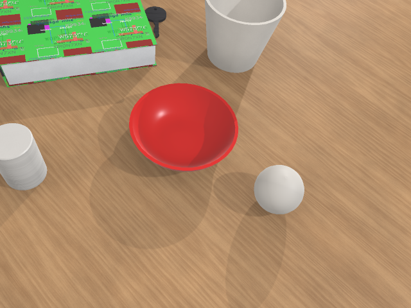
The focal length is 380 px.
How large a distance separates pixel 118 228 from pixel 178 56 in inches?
8.43

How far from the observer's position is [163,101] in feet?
1.218

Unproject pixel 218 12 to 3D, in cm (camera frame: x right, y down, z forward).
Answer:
(1.3, -13.6, 36.2)

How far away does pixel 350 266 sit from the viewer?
0.319m

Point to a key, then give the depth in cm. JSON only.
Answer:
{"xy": [155, 17], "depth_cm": 45.9}

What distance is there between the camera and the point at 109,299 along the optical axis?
0.282 metres

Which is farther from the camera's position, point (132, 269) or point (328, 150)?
point (328, 150)

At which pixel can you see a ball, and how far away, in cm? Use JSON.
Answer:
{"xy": [278, 189], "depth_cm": 30.6}

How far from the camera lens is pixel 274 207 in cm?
31.1

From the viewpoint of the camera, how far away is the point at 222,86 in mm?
414

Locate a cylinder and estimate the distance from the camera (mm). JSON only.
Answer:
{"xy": [20, 158], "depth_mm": 284}

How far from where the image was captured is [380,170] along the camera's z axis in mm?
378

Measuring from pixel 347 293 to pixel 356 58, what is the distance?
0.960 ft

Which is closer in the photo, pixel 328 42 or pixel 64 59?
pixel 64 59

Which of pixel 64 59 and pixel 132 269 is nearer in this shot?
pixel 132 269

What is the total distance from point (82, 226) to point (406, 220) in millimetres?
292

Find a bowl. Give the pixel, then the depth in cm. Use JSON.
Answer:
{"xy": [184, 127], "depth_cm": 37.2}

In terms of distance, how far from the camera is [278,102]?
0.412 metres

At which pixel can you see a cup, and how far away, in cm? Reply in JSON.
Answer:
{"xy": [240, 37], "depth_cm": 37.5}

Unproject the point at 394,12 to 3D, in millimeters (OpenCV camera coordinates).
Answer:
(268, -200, 532)

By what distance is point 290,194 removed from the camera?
1.004ft

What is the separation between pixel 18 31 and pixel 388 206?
0.402 m
